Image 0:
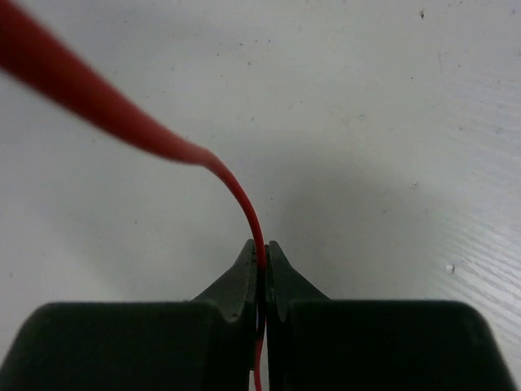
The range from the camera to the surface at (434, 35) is 16.1 cm.
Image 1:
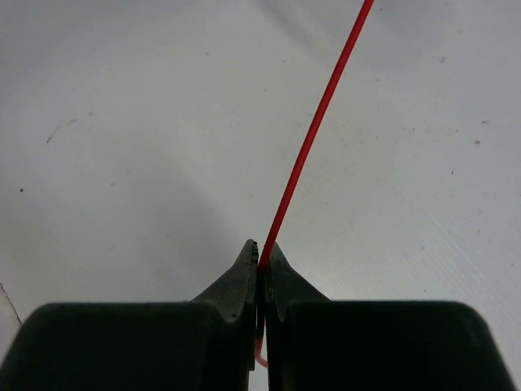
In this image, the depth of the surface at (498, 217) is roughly 32.6 cm.
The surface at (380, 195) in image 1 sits 33.5 cm from the camera.
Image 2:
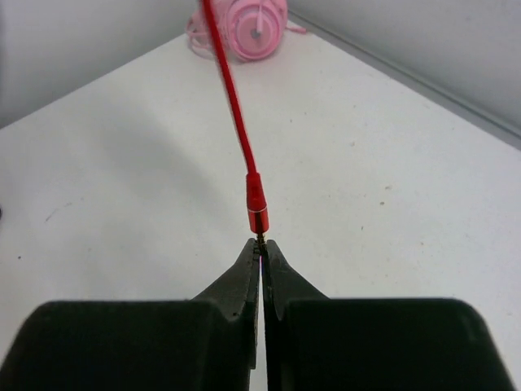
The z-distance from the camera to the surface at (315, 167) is 46.8 cm.
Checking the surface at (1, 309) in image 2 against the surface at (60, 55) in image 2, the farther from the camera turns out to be the surface at (60, 55) in image 2.
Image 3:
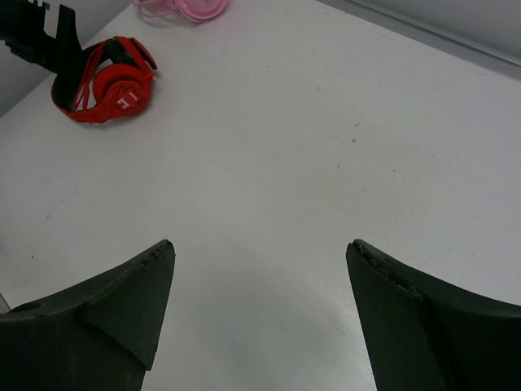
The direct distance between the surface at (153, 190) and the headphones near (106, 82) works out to 17.5 cm.
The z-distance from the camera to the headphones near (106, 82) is 47.4 cm.
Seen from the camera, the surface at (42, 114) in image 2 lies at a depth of 59.7 cm.
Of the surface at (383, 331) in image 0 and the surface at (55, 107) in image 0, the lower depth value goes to the surface at (383, 331) in image 0.
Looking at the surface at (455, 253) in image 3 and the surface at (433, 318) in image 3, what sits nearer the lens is the surface at (433, 318) in image 3.
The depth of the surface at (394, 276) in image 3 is 9.7 cm.
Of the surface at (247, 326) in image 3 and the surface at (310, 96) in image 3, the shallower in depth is the surface at (247, 326) in image 3.
